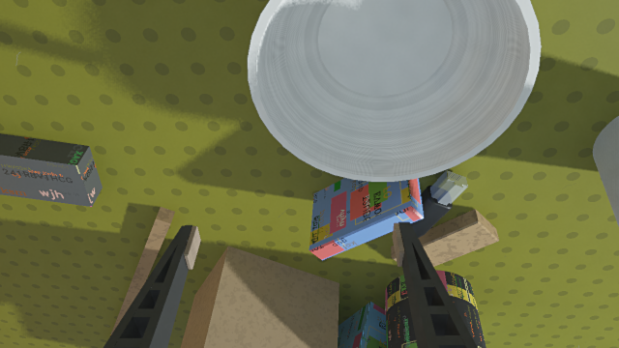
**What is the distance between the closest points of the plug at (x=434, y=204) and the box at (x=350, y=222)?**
about 0.6 inches

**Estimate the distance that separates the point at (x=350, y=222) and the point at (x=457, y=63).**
about 3.4 inches

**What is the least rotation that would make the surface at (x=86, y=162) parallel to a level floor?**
about 90 degrees

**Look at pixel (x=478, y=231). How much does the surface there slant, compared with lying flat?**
about 1 degree

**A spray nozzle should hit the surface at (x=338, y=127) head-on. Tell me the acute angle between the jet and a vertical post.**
about 55 degrees

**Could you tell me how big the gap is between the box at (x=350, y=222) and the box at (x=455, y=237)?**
about 2.1 inches

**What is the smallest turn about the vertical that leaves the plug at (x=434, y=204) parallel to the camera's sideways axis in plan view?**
about 68 degrees

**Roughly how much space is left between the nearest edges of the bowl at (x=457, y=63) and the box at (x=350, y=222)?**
about 0.5 inches

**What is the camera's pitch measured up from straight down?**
about 46 degrees

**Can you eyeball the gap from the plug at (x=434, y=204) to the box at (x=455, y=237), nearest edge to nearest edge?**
about 0.3 inches

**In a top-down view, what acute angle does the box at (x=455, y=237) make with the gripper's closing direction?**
about 43 degrees

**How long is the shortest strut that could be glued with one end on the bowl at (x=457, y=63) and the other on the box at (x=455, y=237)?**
about 2.9 inches

